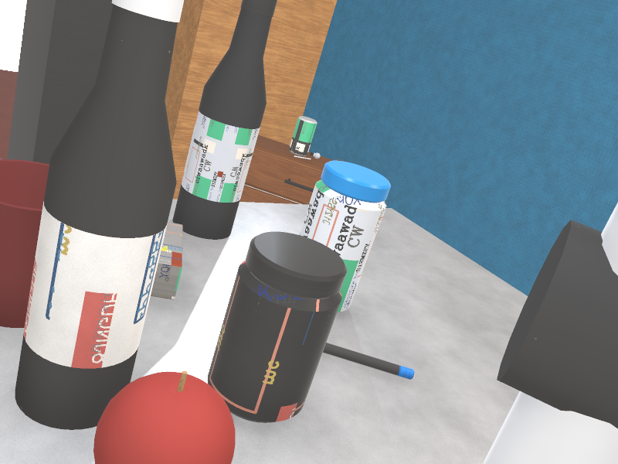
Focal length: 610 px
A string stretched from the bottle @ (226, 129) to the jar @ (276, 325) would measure 26.6 cm.
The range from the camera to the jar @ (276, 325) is 34.2 cm.
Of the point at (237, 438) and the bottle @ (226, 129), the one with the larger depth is the bottle @ (226, 129).
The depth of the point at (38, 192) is 41.7 cm.
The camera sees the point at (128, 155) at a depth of 27.7 cm.
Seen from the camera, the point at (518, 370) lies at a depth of 23.3 cm.
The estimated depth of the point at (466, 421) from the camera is 44.2 cm.
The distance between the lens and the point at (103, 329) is 30.5 cm.
